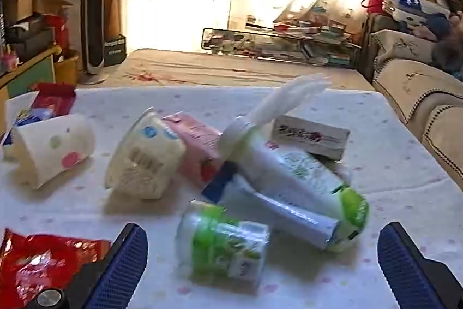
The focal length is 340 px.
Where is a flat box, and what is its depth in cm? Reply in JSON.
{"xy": [311, 135], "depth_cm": 32.4}
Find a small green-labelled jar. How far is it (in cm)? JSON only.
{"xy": [224, 242], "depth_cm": 23.7}
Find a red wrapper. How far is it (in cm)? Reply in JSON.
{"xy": [44, 269], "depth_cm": 21.7}
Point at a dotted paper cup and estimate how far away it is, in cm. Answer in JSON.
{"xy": [55, 146], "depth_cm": 29.7}
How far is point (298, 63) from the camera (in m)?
2.530
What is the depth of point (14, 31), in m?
1.498
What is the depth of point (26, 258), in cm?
21.8
